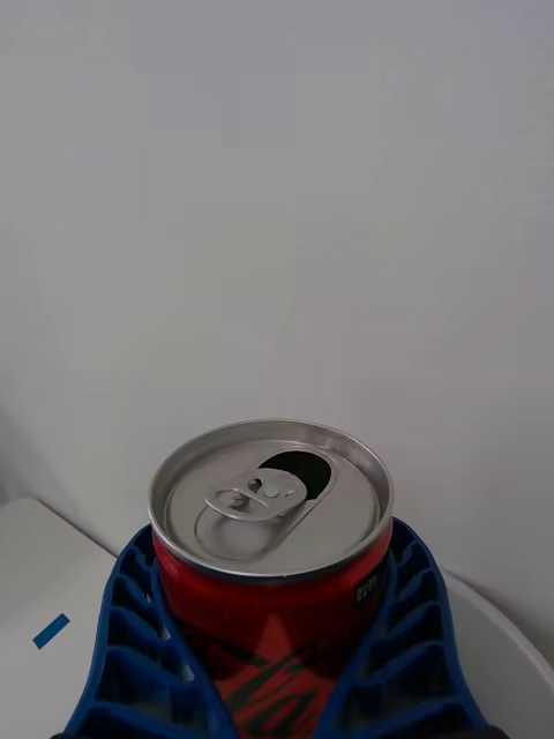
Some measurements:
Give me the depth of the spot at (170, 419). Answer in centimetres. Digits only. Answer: 32.8
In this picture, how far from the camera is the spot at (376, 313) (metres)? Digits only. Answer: 0.186
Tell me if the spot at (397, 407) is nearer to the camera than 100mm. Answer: No
